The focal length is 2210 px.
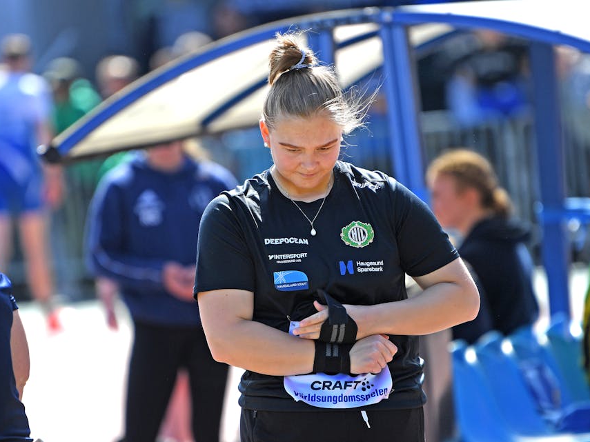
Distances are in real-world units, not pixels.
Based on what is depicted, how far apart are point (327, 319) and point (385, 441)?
471 millimetres

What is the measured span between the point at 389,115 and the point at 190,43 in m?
13.8

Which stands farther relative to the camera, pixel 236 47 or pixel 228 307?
pixel 236 47

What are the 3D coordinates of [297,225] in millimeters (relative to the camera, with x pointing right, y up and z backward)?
(7, -11, -5652)

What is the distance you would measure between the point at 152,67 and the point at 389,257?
21180mm

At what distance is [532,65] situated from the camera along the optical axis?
1222 cm

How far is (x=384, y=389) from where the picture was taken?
565 centimetres

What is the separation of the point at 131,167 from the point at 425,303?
552 cm

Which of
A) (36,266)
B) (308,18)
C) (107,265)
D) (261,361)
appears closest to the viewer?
(261,361)

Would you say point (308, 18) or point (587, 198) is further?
point (587, 198)

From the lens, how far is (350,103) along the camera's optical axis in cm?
596

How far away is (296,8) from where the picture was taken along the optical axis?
93.7 feet

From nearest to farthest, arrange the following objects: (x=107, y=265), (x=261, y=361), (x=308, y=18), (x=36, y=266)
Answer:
(x=261, y=361) → (x=308, y=18) → (x=107, y=265) → (x=36, y=266)

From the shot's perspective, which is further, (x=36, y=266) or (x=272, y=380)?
(x=36, y=266)

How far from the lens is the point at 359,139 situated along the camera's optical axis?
76.9 ft

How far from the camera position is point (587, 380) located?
37.9 feet

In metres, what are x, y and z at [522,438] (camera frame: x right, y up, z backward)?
(1.07, -1.02, -10.39)

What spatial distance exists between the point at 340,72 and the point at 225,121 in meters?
0.77

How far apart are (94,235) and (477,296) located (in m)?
5.50

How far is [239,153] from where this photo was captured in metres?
23.7

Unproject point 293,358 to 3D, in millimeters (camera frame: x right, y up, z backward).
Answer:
(-3, -344, -5520)

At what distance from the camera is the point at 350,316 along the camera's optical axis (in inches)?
216

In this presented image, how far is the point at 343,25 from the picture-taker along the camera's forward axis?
8828 mm
